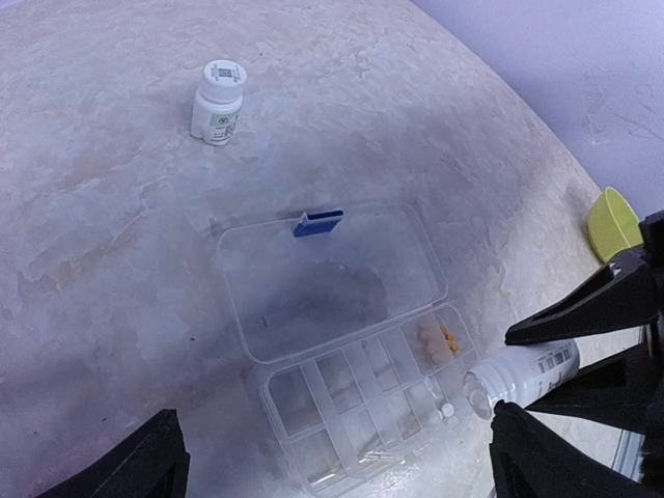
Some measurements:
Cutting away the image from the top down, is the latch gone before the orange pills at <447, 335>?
yes
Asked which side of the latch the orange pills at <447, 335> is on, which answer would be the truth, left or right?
right
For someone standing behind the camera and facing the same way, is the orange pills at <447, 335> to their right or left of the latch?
right
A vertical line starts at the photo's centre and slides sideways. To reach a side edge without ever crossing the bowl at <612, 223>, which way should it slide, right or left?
left
